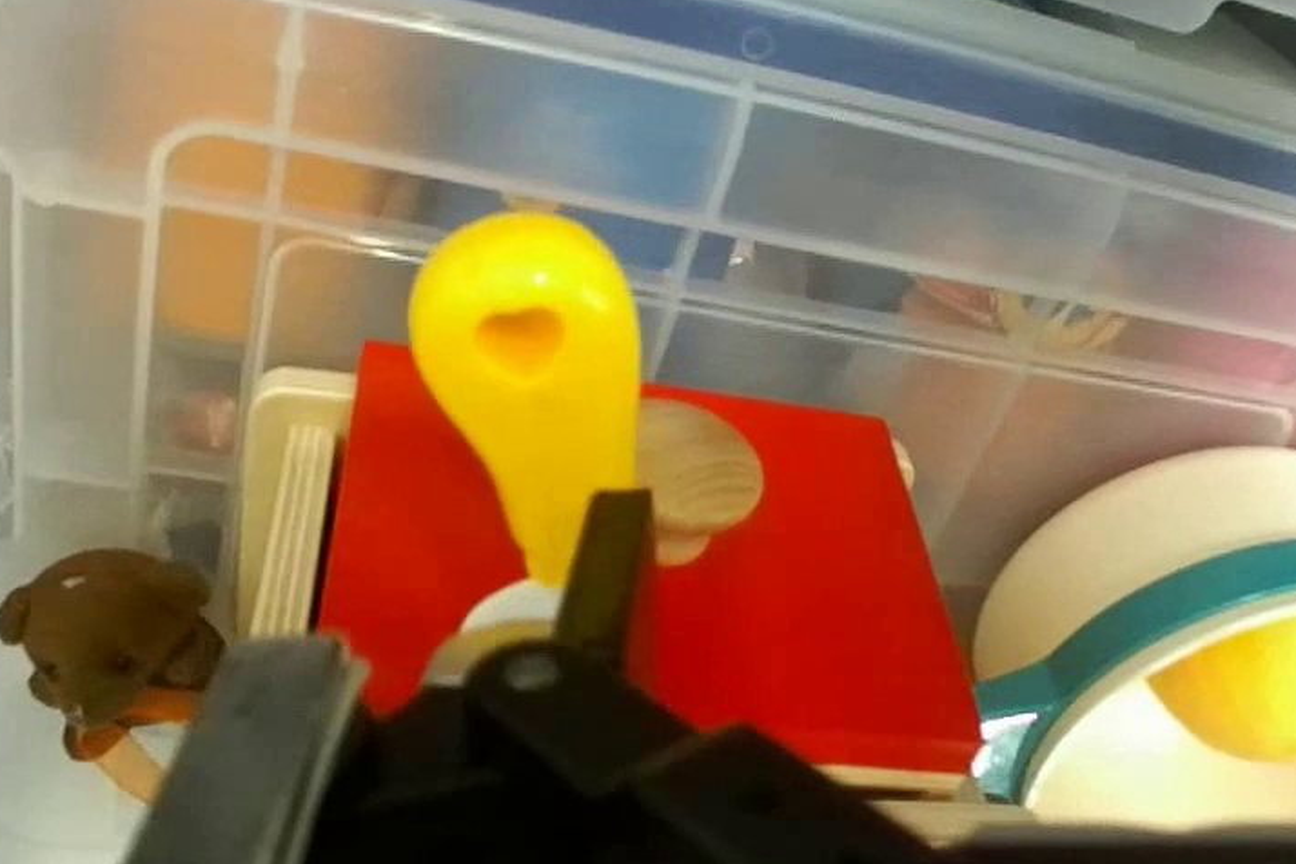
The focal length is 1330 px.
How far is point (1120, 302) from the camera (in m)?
0.306
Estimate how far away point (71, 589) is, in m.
0.284
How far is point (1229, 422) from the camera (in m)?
0.337
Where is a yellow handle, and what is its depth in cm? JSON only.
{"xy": [523, 324], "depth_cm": 15.9}
